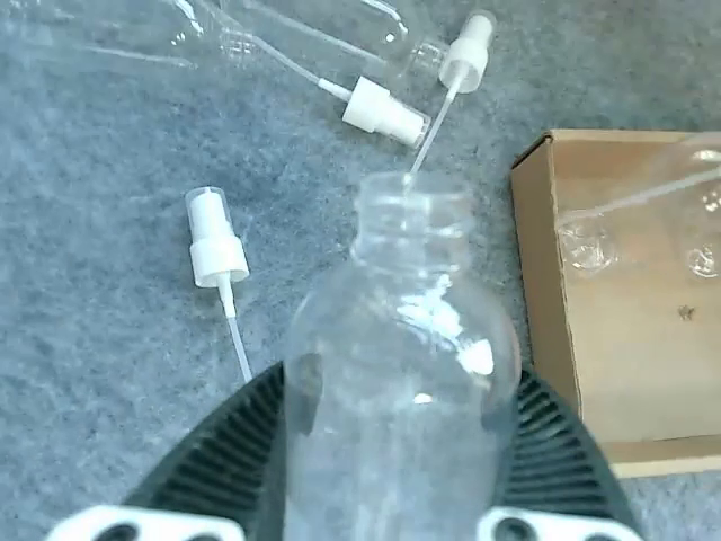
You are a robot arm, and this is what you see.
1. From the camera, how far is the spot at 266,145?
approx. 25.4 cm
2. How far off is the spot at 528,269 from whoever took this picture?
approx. 25.2 cm
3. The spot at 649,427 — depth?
approx. 25.4 cm
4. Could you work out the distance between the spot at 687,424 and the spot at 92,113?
approx. 33.0 cm
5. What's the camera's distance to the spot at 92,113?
approx. 24.1 cm
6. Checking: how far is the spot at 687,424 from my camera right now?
approx. 25.8 cm
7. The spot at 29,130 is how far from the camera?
approx. 23.4 cm
